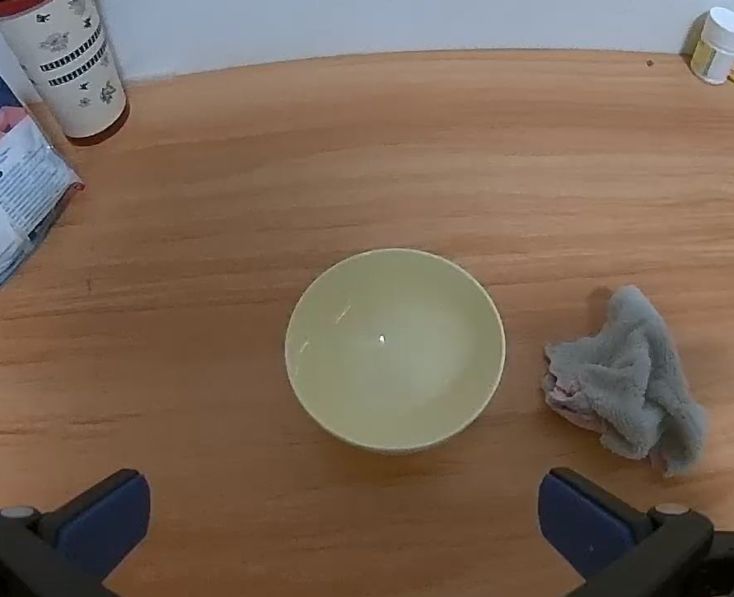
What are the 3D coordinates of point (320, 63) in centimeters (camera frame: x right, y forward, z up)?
(-4.1, 54.8, 22.0)

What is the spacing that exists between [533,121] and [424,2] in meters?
0.150

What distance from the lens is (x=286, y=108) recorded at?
517 mm

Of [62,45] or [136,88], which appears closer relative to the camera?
[62,45]

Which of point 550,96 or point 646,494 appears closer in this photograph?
point 646,494

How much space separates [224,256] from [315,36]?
0.795 feet

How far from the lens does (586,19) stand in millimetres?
539

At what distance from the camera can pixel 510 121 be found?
1.648 feet

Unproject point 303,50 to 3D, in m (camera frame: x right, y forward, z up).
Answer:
(-0.057, 0.550, 0.235)

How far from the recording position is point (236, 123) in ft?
1.675

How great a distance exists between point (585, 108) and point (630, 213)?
0.120 m

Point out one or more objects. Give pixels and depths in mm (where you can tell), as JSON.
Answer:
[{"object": "pale green bowl", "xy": [395, 350]}, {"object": "wooden table", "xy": [428, 156], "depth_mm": 484}]

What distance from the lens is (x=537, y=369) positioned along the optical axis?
0.387 meters

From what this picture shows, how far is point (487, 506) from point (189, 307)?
0.788 feet

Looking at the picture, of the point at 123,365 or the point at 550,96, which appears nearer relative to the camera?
the point at 123,365

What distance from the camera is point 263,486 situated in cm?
35.8

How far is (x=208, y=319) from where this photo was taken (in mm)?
415

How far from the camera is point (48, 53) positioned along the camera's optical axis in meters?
0.406
